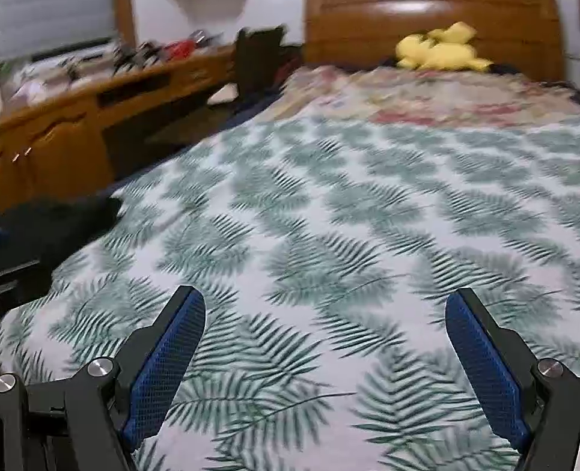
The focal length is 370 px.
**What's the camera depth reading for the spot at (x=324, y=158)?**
roughly 70.3 cm

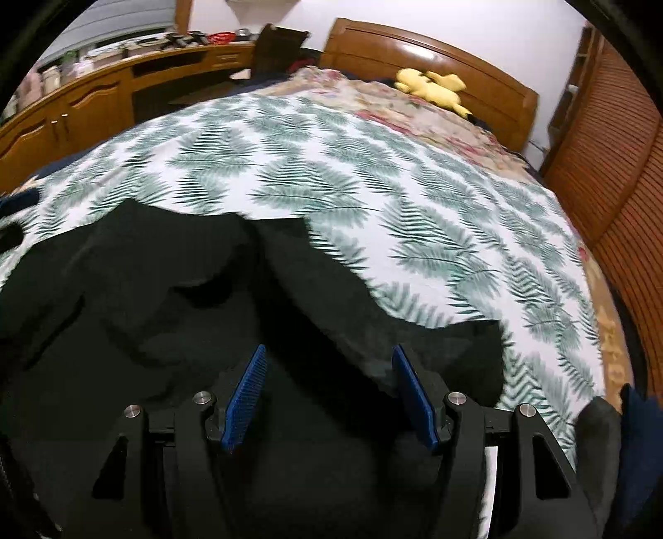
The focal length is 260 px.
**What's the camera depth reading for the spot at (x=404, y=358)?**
roughly 11.0 cm

